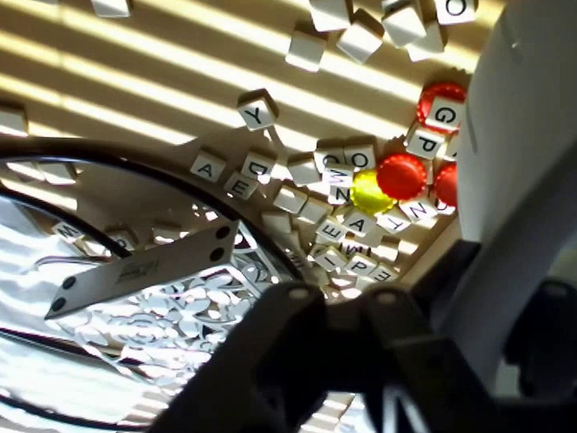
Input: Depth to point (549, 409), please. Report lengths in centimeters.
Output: 9.1cm
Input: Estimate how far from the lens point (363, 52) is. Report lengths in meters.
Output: 0.321m
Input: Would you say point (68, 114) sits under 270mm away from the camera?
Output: no
